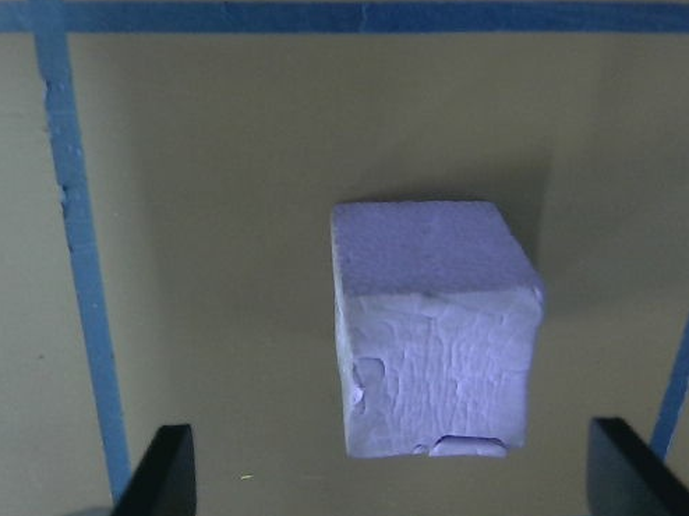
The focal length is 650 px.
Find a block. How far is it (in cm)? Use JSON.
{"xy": [433, 329], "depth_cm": 18.0}
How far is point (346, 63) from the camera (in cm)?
21.2
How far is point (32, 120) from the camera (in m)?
0.213
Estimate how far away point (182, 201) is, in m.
0.228
